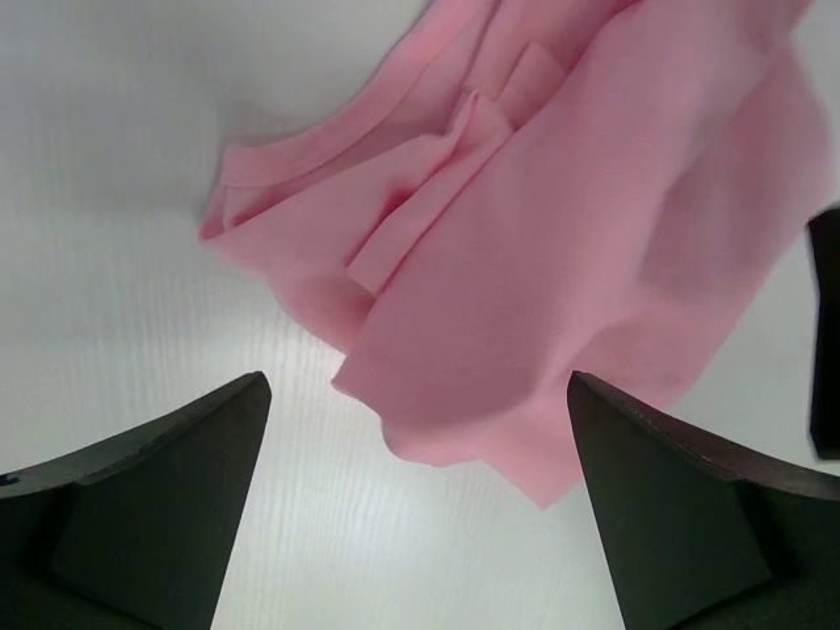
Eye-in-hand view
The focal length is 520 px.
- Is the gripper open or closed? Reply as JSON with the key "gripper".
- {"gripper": "open"}
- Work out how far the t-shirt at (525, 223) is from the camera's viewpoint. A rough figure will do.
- Around 18 centimeters
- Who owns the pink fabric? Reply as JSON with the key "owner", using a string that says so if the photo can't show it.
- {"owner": "can't tell from the photo"}
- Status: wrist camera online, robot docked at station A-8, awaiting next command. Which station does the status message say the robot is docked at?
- Station A-8
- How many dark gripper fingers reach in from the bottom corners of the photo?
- There are two dark gripper fingers.
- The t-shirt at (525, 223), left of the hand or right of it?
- Right
